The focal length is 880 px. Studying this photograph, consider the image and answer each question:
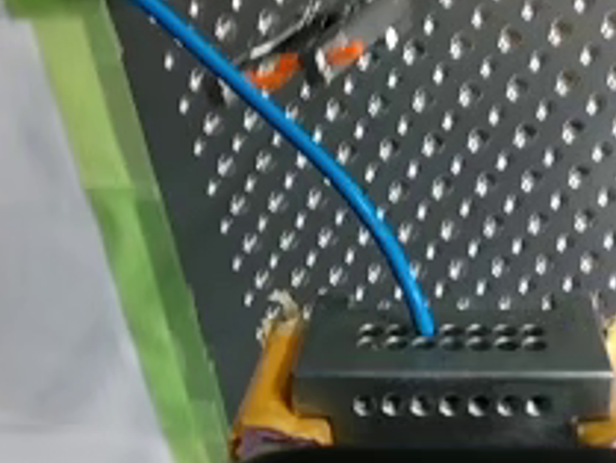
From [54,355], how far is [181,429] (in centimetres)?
8.4

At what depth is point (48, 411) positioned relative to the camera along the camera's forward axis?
0.55 meters

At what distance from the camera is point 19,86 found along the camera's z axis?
443 millimetres

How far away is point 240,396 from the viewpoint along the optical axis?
1.590ft

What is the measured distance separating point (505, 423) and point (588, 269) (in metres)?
0.28

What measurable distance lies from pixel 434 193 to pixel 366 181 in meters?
0.03

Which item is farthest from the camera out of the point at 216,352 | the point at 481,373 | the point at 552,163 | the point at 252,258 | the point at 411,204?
the point at 216,352

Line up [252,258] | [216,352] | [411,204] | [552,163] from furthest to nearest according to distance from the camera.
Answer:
1. [216,352]
2. [252,258]
3. [411,204]
4. [552,163]

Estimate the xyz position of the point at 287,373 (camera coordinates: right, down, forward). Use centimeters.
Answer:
(-0.3, 2.0, 12.4)

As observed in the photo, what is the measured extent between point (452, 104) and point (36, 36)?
193 mm

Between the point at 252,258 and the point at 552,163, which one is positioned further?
the point at 252,258

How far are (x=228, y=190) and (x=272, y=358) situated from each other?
11.82 inches

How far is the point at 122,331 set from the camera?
1.619 feet

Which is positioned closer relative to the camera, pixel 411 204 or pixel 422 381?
pixel 422 381

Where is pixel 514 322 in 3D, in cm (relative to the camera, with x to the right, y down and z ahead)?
(2.8, 1.3, 12.0)

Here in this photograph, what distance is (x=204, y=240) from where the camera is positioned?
443 millimetres

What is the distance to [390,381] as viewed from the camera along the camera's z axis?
11.2 centimetres

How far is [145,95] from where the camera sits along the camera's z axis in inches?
16.36

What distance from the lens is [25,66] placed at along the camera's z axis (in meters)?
0.43

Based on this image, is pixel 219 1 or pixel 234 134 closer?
pixel 219 1

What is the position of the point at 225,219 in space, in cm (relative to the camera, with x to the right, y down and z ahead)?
(-3.9, -0.6, 43.3)

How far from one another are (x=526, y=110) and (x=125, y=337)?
256 mm

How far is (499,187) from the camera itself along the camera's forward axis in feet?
1.22
